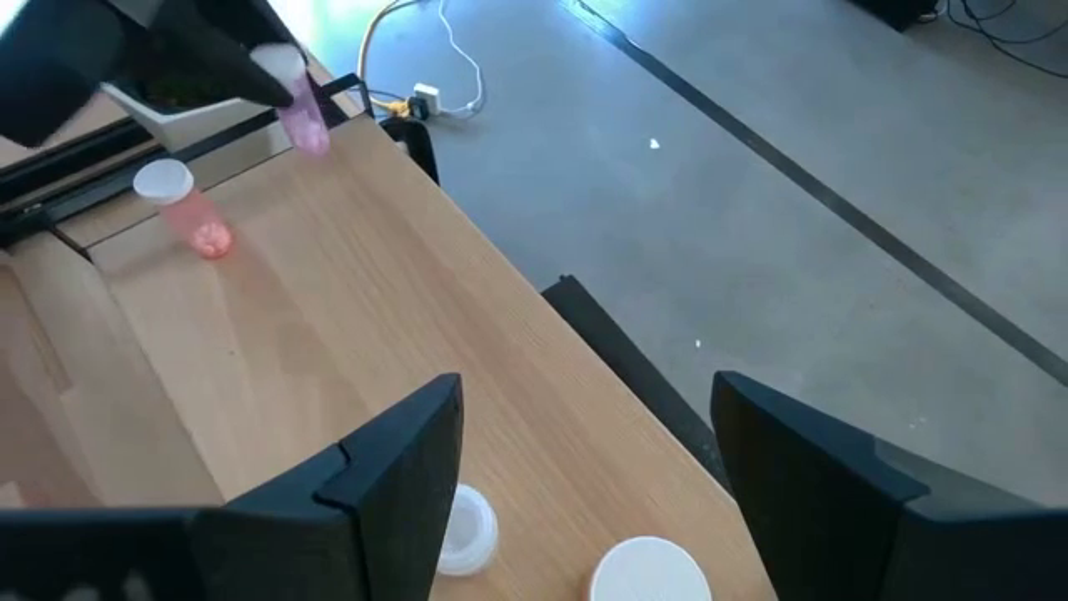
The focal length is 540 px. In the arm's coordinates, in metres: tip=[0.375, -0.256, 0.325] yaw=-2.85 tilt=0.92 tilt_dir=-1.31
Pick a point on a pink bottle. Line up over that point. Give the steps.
Pink bottle: at (302, 104)
Spot straight below the gripper: (552, 535)
Gap right in the image: about -0.152 m
Gap up in the image: about 0.228 m
Image right, in the arm's axes = (cos(yaw), sin(yaw)) = (cos(-2.85), sin(-2.85)) = (-0.958, -0.287)
Image up, in the arm's axes = (-sin(yaw), cos(yaw)) = (0.287, -0.958)
Move = gap right * image right + gap up * image up = -0.152 * (-0.958, -0.287) + 0.228 * (0.287, -0.958) = (0.211, -0.175) m
Target = tip + move = (0.375, -0.256) + (0.211, -0.175) = (0.586, -0.431) m
Length of the move = sqrt(0.211^2 + (-0.175)^2) = 0.274 m
Lined up to begin with (within 0.02 m)? 0.274 >= 0.02, so no
